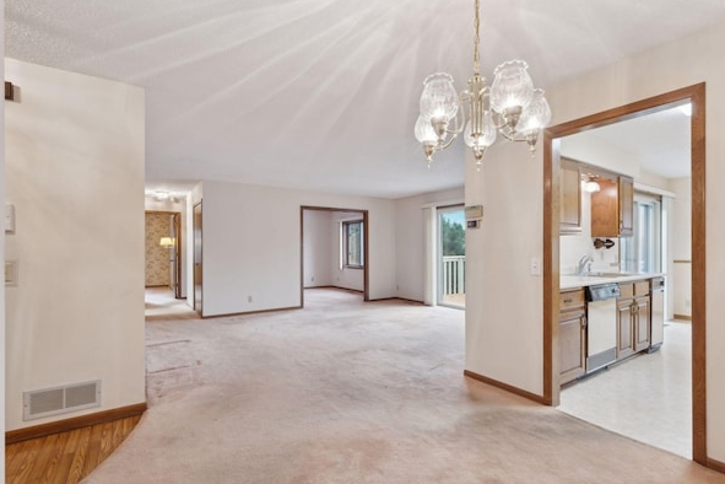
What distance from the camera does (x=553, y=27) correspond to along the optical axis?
1967 mm

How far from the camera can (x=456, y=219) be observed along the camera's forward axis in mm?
8107

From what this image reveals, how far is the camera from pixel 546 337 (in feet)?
8.78

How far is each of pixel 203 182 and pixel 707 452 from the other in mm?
6369

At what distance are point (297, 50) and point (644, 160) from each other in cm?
477

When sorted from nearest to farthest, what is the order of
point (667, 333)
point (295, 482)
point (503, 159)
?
point (295, 482), point (503, 159), point (667, 333)

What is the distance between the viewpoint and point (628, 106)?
89.8 inches

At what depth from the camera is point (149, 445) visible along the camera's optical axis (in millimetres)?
2207

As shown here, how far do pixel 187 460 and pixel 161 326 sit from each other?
3.95 meters

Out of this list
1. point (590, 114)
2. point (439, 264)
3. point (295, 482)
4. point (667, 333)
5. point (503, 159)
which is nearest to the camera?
point (295, 482)

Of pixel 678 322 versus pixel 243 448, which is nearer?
pixel 243 448

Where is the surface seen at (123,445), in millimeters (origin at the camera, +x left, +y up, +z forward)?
(1398, -1188, 2212)

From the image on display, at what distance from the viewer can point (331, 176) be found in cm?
580

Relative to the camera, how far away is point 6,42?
2.16 metres

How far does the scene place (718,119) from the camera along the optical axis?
192 cm

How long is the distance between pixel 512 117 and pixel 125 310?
2.68 metres

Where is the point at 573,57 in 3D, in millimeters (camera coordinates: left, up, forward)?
(-1277, 1116, 2281)

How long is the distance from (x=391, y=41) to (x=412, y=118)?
1.26 m

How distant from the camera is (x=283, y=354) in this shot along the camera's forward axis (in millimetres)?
4053

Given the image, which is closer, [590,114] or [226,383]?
[590,114]

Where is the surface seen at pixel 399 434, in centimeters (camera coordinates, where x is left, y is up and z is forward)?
(-23, -118, 229)

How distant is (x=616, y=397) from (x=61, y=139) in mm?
4327

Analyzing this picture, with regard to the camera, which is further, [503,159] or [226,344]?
[226,344]
